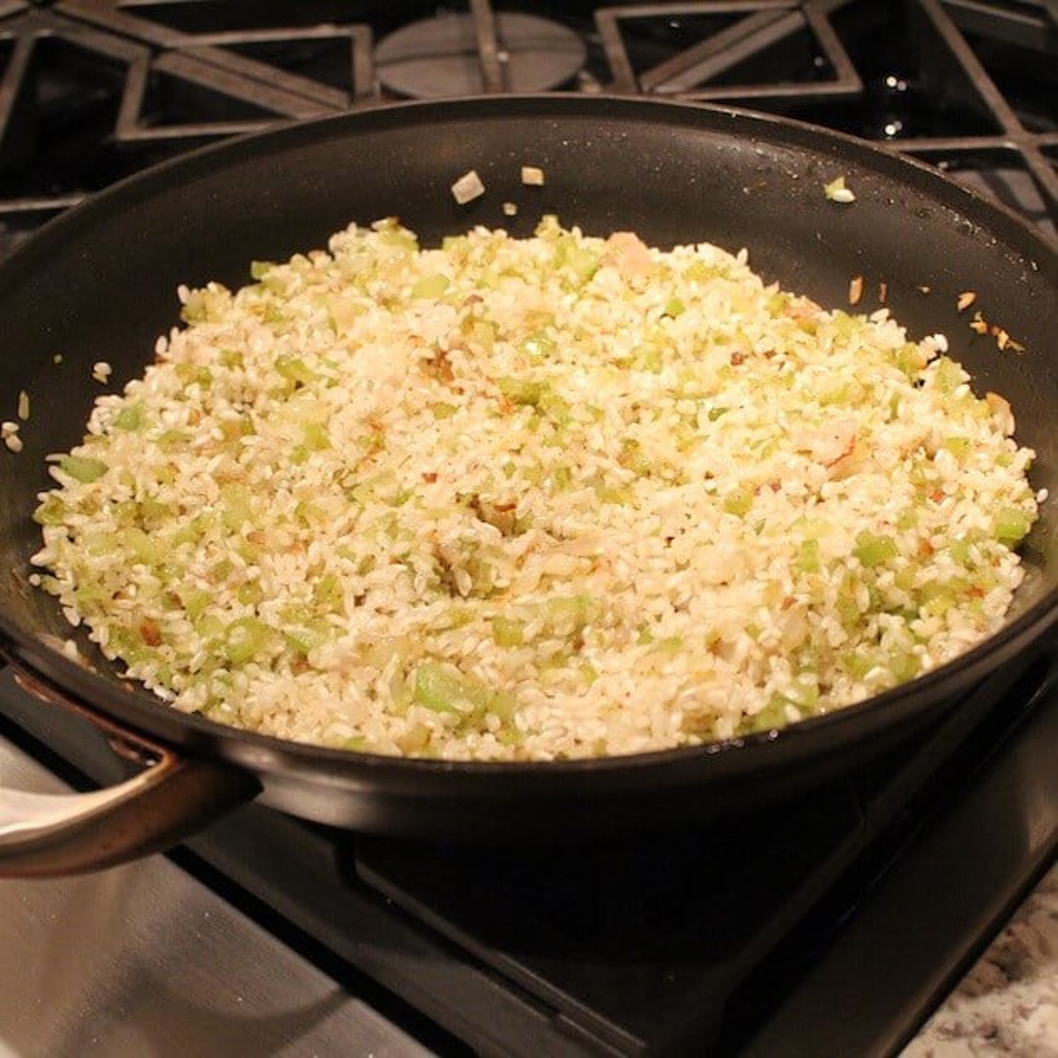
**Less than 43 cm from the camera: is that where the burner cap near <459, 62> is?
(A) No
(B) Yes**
(A)

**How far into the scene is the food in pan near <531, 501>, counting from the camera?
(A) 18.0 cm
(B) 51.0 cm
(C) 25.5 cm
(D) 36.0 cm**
(B)

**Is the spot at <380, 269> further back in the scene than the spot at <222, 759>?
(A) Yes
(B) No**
(A)

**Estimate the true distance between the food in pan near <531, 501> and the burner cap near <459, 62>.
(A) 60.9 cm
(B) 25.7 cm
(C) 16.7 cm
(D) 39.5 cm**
(B)

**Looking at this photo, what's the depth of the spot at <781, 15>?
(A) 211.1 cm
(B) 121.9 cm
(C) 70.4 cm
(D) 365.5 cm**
(C)

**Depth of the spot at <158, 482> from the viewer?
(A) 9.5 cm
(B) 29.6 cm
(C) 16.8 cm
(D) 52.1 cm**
(D)

